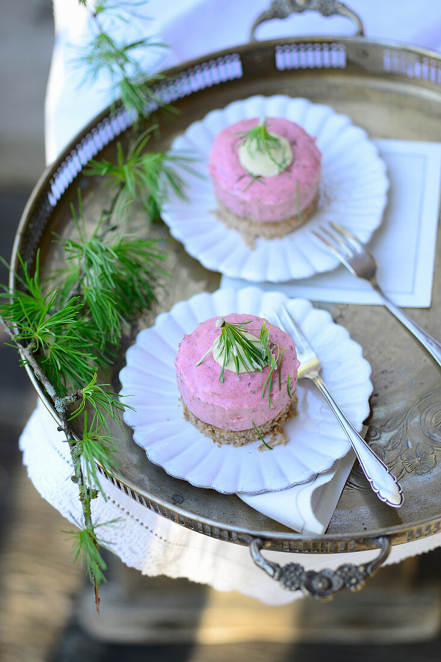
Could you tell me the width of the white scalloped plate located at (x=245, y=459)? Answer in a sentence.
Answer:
It's about 0.164 m across.
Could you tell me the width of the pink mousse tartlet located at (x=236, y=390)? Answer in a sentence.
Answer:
It's about 0.082 m across.
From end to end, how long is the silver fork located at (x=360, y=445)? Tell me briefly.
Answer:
Around 0.148 m, longest side.
